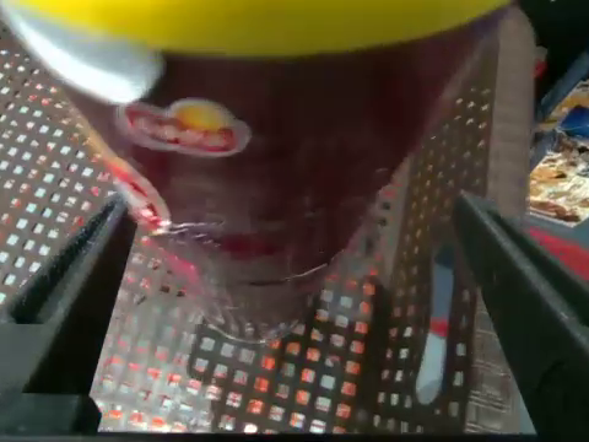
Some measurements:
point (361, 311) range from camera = 9.6 in
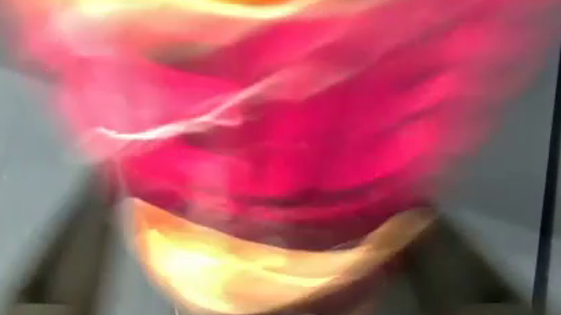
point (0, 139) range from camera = 9.1 in
